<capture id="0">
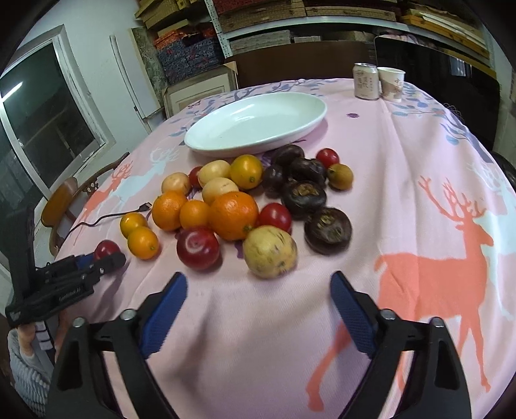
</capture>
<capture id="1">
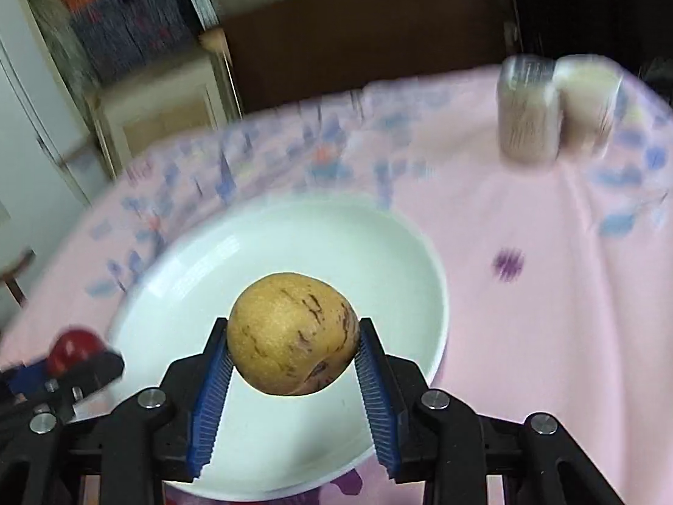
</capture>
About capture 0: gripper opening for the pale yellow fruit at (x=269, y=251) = 0.038 m
